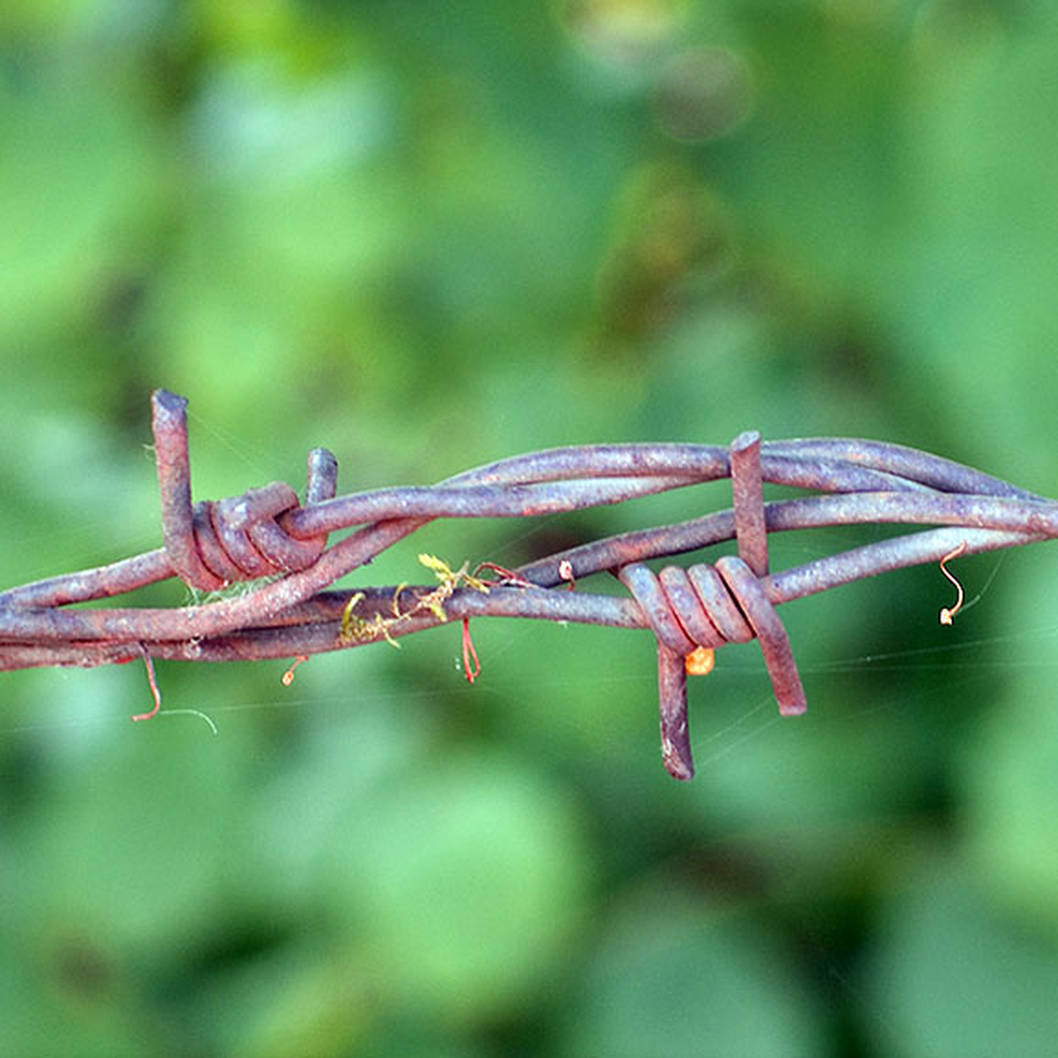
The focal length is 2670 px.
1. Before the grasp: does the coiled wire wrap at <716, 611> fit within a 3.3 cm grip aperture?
yes
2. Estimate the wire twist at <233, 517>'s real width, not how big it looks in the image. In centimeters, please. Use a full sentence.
The width across the wire twist at <233, 517> works out to 1.5 cm.
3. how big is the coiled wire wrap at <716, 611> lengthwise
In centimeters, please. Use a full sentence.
A ruler laid along the coiled wire wrap at <716, 611> would read about 2.8 cm.
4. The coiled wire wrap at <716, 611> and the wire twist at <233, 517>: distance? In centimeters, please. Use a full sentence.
As the crow flies, the coiled wire wrap at <716, 611> to the wire twist at <233, 517> is 3.9 cm.
